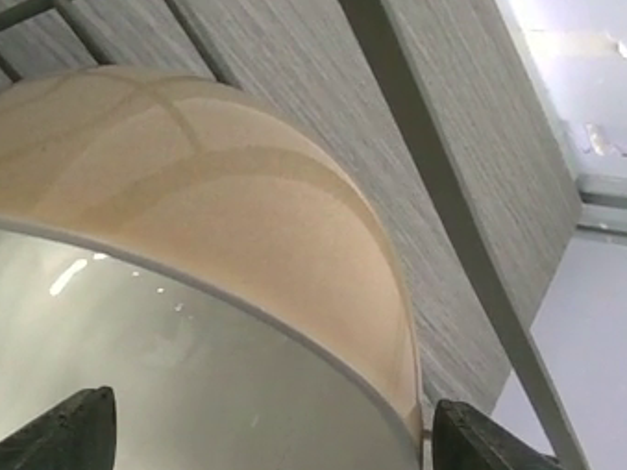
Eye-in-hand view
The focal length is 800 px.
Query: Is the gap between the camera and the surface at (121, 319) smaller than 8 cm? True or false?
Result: False
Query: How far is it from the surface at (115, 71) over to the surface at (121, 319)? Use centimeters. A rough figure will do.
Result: About 8 cm.
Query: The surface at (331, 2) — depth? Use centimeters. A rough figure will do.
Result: Around 30 cm.
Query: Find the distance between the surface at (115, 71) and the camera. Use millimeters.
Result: Around 135 mm.
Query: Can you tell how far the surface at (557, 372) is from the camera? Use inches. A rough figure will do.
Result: 20 in.
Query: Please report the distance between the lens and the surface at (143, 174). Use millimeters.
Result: Maybe 111 mm.
